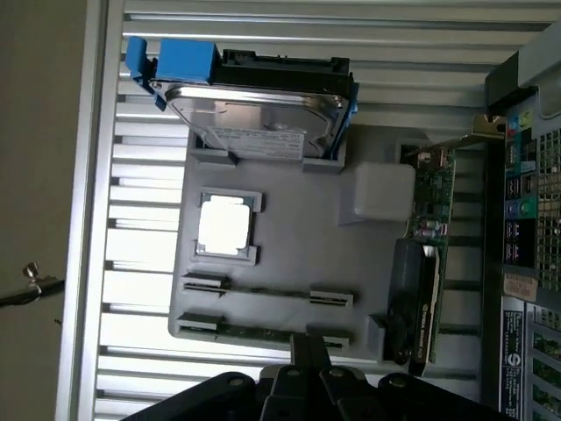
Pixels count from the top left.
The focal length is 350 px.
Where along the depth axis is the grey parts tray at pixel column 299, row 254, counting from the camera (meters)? 0.308
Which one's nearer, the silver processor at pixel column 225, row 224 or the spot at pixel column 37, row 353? silver processor at pixel column 225, row 224
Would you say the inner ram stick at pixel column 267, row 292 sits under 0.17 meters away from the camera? no
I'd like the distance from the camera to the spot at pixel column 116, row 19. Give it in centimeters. 33.5
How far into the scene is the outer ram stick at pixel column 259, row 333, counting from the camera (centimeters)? 29.8
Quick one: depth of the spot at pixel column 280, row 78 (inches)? 6.5
